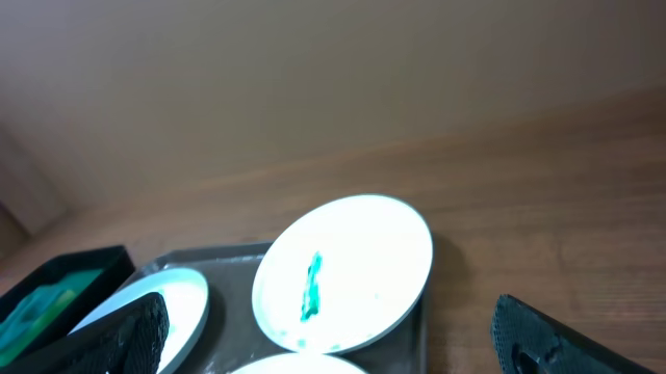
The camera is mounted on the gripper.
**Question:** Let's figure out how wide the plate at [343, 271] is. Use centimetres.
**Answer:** Around 18.0 centimetres across.

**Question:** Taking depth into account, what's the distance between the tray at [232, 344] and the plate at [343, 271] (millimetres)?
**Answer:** It comes to 128 millimetres.

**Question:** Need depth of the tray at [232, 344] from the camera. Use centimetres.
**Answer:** Roughly 32.3 centimetres.

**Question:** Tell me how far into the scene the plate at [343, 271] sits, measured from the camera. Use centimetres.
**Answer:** 34.7 centimetres from the camera.

